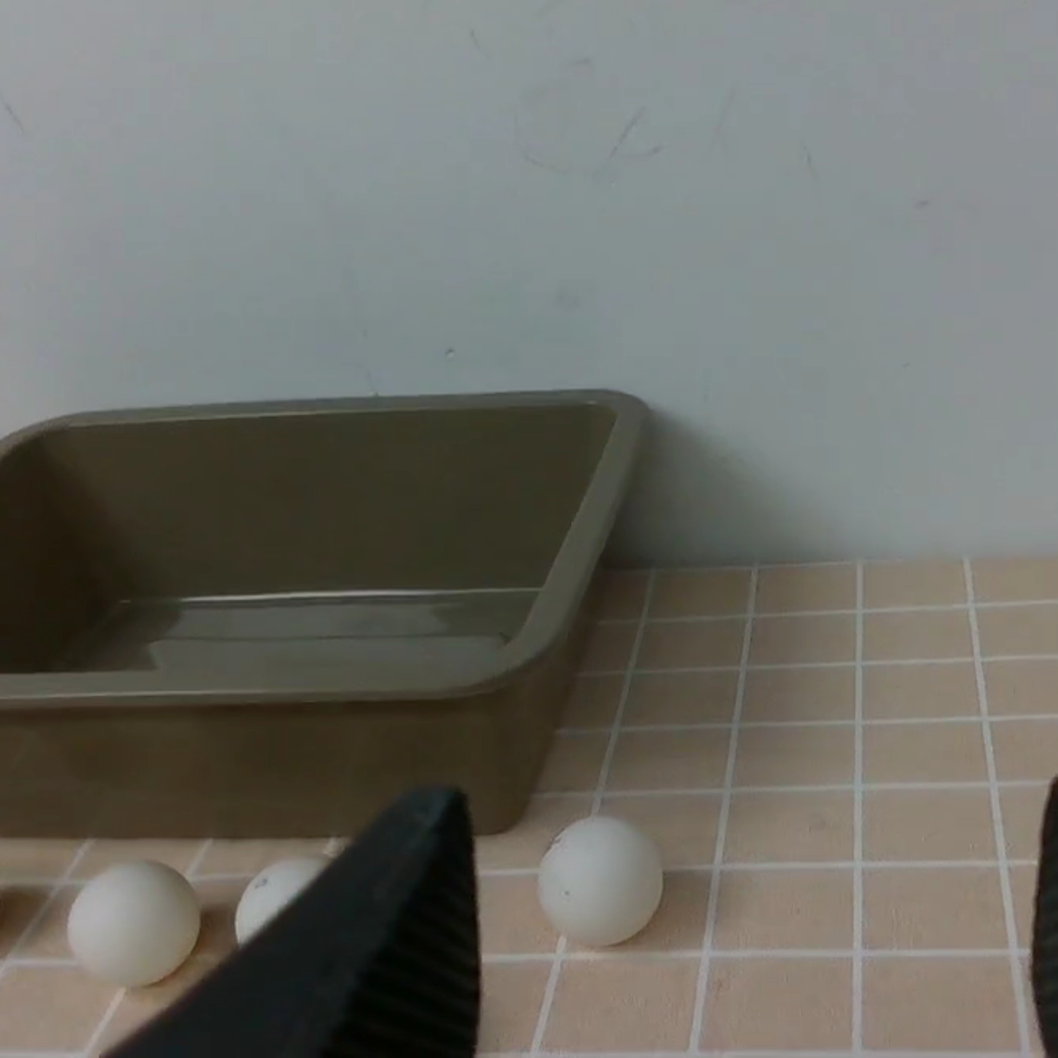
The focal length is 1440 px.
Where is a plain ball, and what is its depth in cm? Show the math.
Position in the image: (599, 868)
Endpoints: (571, 941), (629, 823)
Apparent size = sqrt((629 - 571)**2 + (941 - 823)**2) = 131 px
True size ~ 4.0 cm
Distance from the camera = focal length * true size / apparent size = 1440 * 4.0 / 131 = 44.0 cm
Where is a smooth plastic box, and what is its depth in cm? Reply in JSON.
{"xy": [208, 624], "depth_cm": 67.4}
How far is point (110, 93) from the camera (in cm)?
60.9
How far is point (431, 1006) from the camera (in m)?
0.103
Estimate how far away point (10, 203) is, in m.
0.641
